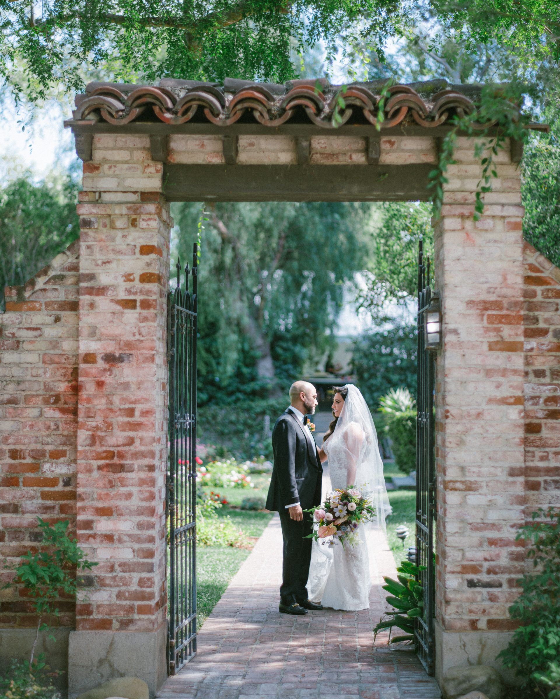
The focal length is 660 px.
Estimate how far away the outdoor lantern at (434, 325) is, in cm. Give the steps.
Edges: (434, 292), (435, 350)
Physical size ≈ 36.0 cm
Apparent size = √((435 − 434)² + (350 − 292)²) = 58 px
Distance = focal length × physical size / apparent size = 660 × 36.0 / 58 = 409.7 cm
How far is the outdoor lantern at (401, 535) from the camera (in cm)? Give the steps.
Edges: (401, 524), (403, 547)
Physical size ≈ 29.1 cm
Apparent size = √((403 − 401)² + (547 − 524)²) = 23 px
Distance = focal length × physical size / apparent size = 660 × 29.1 / 23 = 835.0 cm
